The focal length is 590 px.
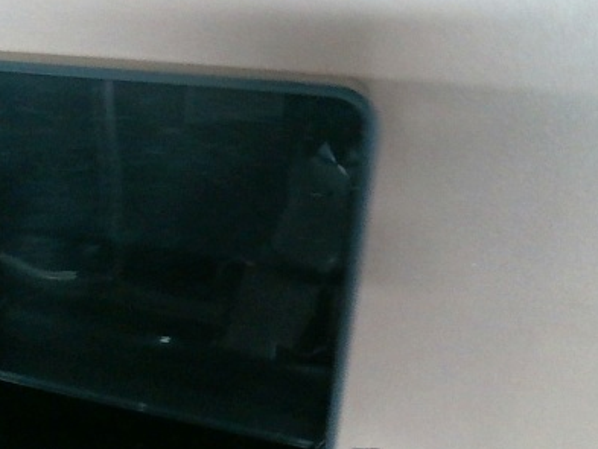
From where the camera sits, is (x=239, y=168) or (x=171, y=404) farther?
(x=171, y=404)

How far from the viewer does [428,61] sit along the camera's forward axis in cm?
27.7

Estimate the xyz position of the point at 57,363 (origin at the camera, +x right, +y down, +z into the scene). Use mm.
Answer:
(-168, 96, 389)

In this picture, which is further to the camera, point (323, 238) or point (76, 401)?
point (76, 401)

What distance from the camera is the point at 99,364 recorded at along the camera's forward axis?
381mm

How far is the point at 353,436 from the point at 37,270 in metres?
0.225

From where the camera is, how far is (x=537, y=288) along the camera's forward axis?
30.3 cm

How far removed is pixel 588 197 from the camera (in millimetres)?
284

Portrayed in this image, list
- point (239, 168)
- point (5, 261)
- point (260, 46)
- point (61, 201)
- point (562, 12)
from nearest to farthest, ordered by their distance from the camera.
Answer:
point (562, 12) → point (260, 46) → point (239, 168) → point (61, 201) → point (5, 261)

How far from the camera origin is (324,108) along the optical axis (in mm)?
292

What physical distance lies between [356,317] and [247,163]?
0.104 meters

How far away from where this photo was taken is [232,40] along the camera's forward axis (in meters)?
0.290

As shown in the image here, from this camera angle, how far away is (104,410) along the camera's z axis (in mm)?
382

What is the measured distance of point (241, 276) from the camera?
334 mm

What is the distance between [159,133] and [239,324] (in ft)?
0.395

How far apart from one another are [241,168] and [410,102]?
0.090 metres

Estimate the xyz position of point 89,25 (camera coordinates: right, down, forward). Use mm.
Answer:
(-109, -104, 301)

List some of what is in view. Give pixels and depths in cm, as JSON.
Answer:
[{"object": "box", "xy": [58, 267], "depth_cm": 35.9}]
